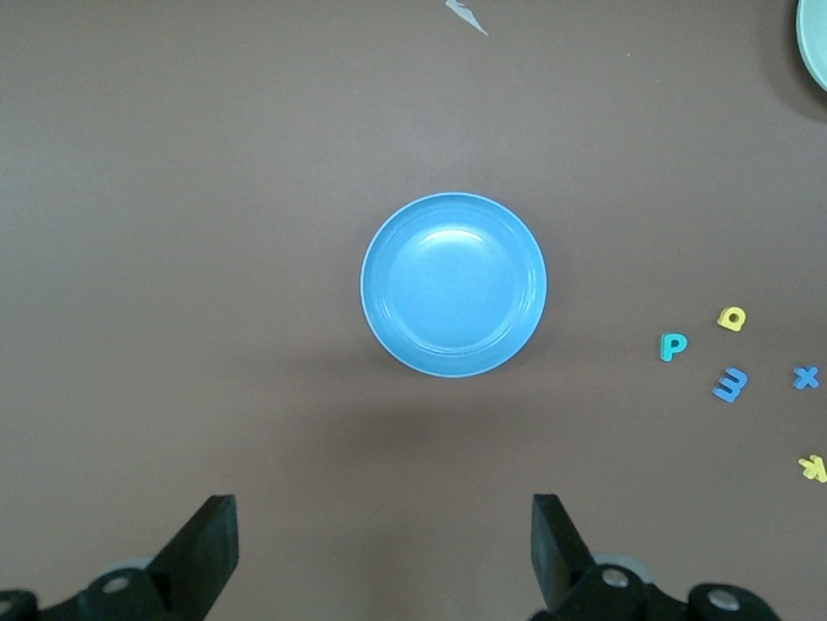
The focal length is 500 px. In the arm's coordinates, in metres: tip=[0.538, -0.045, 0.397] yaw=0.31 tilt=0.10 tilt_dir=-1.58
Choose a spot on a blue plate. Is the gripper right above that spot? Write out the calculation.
Blue plate: pixel (452, 268)
Spot straight below the gripper: (419, 306)
Error right in the image ≈ 0.037 m
Error up in the image ≈ 0.042 m
Image right, in the arm's axes = (cos(yaw), sin(yaw)) = (cos(0.31), sin(0.31)) = (0.952, 0.305)
Image up, in the arm's axes = (-sin(yaw), cos(yaw)) = (-0.305, 0.952)
Move = error right × image right + error up × image up = 0.037 × (0.952, 0.305) + 0.042 × (-0.305, 0.952) = (0.022, 0.051) m
Goal = tip + move = (0.538, -0.045) + (0.022, 0.051) = (0.560, 0.006) m
Length of the move = √(0.022² + 0.051²) = 0.056 m
Lined up (within 0.02 m)? 0.056 ≥ 0.02, so no
